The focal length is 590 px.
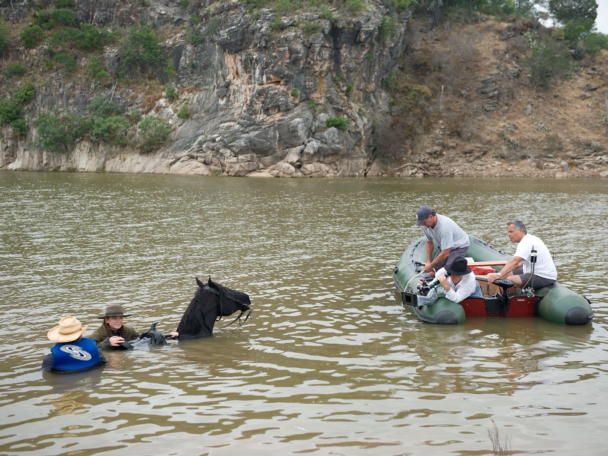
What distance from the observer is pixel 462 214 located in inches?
945

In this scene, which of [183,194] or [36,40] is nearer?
[183,194]

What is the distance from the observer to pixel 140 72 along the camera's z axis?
192ft

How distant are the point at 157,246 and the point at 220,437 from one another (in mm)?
11368

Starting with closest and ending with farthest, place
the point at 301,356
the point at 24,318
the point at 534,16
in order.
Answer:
the point at 301,356
the point at 24,318
the point at 534,16

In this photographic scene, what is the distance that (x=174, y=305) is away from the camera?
34.0ft

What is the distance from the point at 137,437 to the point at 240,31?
4942cm

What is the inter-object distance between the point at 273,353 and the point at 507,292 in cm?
430

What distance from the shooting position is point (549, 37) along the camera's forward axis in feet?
204

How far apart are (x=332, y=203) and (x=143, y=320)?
18.9 m

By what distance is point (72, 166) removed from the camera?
5518 centimetres

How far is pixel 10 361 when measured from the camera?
25.0 ft

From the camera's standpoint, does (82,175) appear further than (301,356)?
Yes

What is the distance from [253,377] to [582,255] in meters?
11.3

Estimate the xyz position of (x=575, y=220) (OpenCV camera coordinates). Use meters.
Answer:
(10.12, -0.28, 21.91)

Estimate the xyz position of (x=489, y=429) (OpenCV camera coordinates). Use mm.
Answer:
(1771, 1925, 5628)

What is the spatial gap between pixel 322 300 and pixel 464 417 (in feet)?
16.7

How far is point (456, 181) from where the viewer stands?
4371cm

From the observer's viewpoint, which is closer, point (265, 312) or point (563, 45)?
point (265, 312)

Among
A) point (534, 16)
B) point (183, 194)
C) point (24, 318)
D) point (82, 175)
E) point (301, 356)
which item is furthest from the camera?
point (534, 16)

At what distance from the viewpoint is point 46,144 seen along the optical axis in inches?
2133

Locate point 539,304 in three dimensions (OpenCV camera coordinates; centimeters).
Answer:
(390, 127, 974)

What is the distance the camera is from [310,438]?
5.49 metres
